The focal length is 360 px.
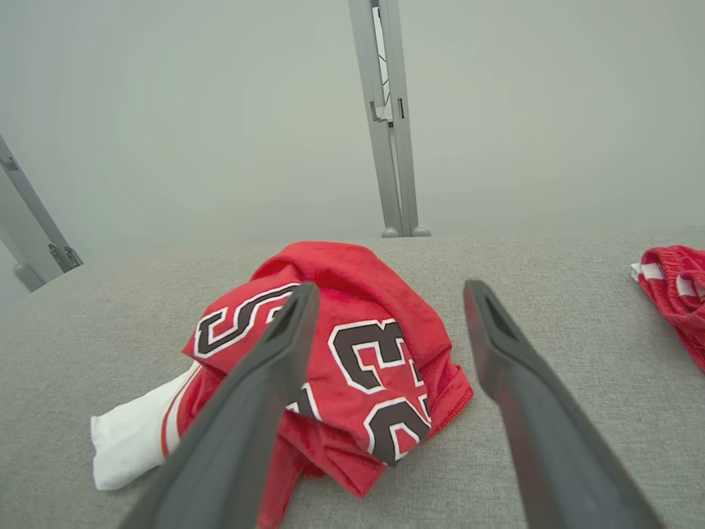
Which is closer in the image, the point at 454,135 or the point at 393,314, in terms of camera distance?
the point at 393,314

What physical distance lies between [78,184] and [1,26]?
0.361 m

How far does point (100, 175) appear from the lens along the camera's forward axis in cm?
93.3

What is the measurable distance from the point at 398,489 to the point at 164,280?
405 millimetres

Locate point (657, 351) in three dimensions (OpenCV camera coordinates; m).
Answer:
(0.228, 0.065, 0.252)

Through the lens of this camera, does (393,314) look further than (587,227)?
No

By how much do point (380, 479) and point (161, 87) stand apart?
84.2 cm

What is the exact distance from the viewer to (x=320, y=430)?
0.189 meters

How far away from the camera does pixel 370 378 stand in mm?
201

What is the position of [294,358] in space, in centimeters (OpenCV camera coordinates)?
(-1.3, 2.2, 8.7)

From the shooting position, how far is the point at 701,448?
0.628ft

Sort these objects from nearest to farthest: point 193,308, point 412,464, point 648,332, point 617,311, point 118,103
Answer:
point 412,464 < point 648,332 < point 617,311 < point 193,308 < point 118,103

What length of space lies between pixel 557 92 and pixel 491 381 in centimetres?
65.8

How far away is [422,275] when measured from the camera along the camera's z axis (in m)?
0.390

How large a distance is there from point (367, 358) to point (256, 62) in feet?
2.198

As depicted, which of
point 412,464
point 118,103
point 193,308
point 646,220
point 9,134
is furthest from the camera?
point 9,134

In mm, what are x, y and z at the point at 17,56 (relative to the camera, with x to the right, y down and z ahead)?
(-742, -461, 813)

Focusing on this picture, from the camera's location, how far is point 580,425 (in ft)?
0.202

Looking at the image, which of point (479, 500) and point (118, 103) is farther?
point (118, 103)

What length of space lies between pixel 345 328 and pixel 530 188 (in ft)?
1.970

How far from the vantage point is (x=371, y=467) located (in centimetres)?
18.9

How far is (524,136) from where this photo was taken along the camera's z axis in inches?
24.56

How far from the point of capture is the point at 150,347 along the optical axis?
36.9 centimetres
